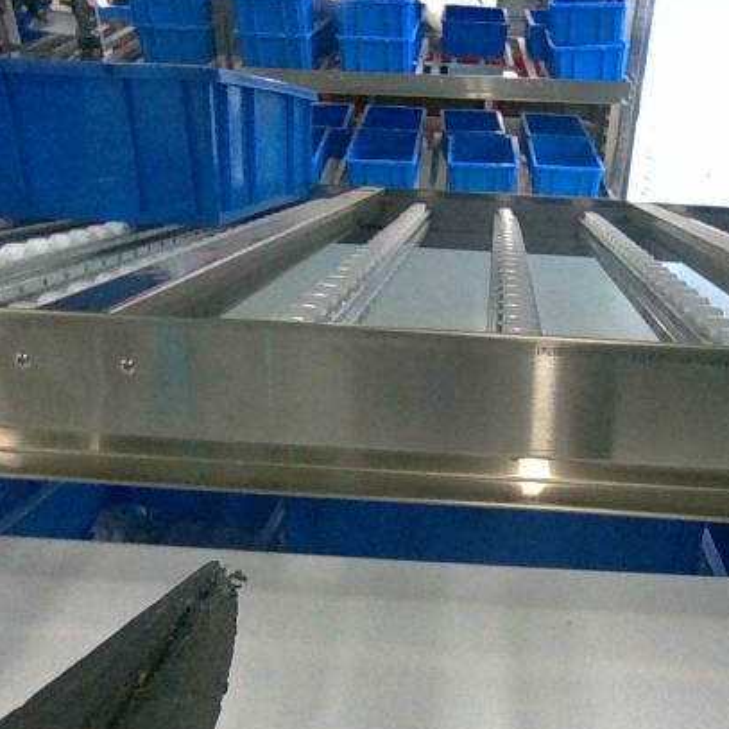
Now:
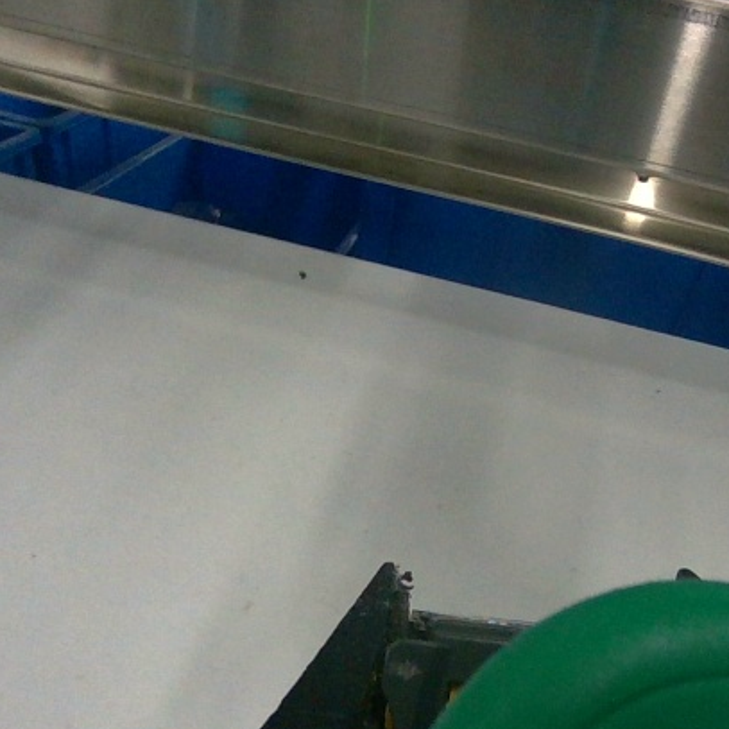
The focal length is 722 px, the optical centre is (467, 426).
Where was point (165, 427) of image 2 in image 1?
out of view
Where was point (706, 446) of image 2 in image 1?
[620, 665]
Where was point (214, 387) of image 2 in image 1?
hidden
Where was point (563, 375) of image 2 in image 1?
[486, 625]
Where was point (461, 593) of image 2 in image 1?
out of view
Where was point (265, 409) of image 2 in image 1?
[225, 713]
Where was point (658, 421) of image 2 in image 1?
[575, 650]
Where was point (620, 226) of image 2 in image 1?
[504, 497]
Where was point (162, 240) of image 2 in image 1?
[112, 570]
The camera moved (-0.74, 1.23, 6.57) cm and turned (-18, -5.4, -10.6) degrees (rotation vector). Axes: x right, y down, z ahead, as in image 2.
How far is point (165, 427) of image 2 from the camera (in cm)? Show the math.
In image 1: out of view, so can't triangulate
Estimated depth ≈ 32.5 cm
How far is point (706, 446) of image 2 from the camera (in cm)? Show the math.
In image 1: (620, 665)
Lens distortion: small
Without the rotation = (620, 665) rotated by (18, 5.4, 10.6) degrees = (657, 463)
Disparity in x = 657 − 706 = -49 px
Pixels from centre = 657 − 467 = 190 px
Depth = (focal length × move right − pixels from centre × move ahead) / disparity = (722 × (-0.74) − 190 × 6.57) / (-49) = (-534.28 − 1248.3) / (-49) = -1782.58 / (-49) = 36.4 cm
